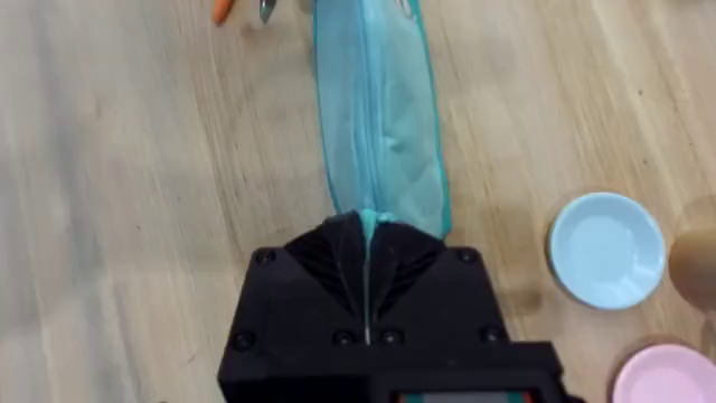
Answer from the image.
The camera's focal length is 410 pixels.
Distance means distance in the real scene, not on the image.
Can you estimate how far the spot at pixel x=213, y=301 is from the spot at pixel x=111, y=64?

20.3 cm

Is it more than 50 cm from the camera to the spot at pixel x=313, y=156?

no

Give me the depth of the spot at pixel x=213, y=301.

29.6 cm

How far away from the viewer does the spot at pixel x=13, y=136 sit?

31.5 cm

